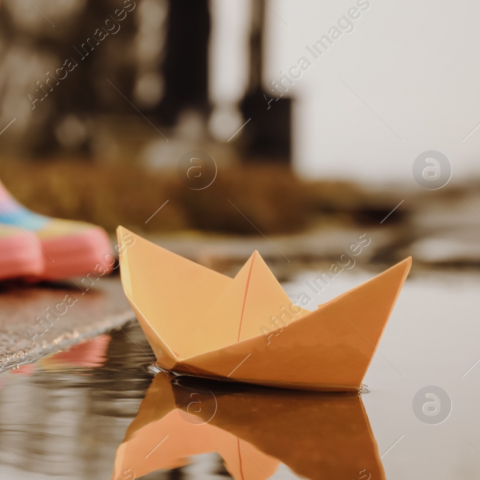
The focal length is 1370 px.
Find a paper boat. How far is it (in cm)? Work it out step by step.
Location: (253, 320)
Opposite edges: (126, 295), (375, 343)
Span in the image = sqrt((375 - 126)**2 + (343 - 295)**2) = 254 px
Real span ~ 14.1 cm
Depth = focal length * real span / span in the image = 1370 * 14.1 / 254 = 76.1 cm
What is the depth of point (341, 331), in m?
0.719
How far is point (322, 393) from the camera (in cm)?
74.5
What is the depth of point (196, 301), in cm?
79.5
